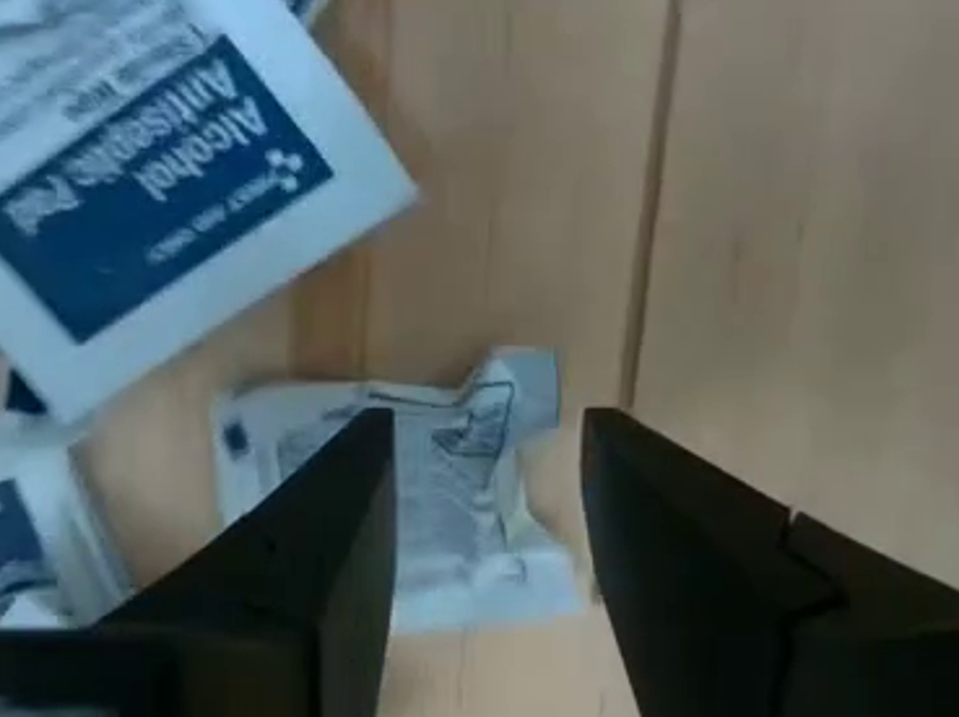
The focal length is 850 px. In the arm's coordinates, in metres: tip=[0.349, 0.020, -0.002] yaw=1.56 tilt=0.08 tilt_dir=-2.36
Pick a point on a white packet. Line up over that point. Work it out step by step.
White packet: pixel (487, 572)
Going straight down, the gripper lands at: (507, 434)
Gap right in the image ≈ -0.002 m
Gap up in the image ≈ -0.023 m
Image right, in the arm's axes = (cos(yaw), sin(yaw)) = (cos(1.56), sin(1.56)) = (0.011, 1.000)
Image up, in the arm's axes = (-sin(yaw), cos(yaw)) = (-1.000, 0.011)
Move = gap right × image right + gap up × image up = -0.002 × (0.011, 1.000) + (-0.023) × (-1.000, 0.011) = (0.023, -0.002) m
Target = tip + move = (0.349, 0.020) + (0.023, -0.002) = (0.372, 0.018) m
Distance to move = √(0.023² + (-0.002)²) = 0.023 m
Lined up before the move (within 0.02 m)? 0.023 ≥ 0.02, so no
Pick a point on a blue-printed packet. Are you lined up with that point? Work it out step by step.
Blue-printed packet: pixel (123, 157)
Going straight down, the gripper lands at: (507, 434)
Gap right in the image ≈ -0.041 m
Gap up in the image ≈ 0.040 m
Image right, in the arm's axes = (cos(yaw), sin(yaw)) = (cos(1.56), sin(1.56)) = (0.011, 1.000)
Image up, in the arm's axes = (-sin(yaw), cos(yaw)) = (-1.000, 0.011)
Move = gap right × image right + gap up × image up = -0.041 × (0.011, 1.000) + 0.040 × (-1.000, 0.011) = (-0.040, -0.041) m
Target = tip + move = (0.349, 0.020) + (-0.040, -0.041) = (0.309, -0.021) m
Distance to move = √((-0.040)² + (-0.041)²) = 0.057 m
Lined up (within 0.02 m)? 0.057 ≥ 0.02, so no
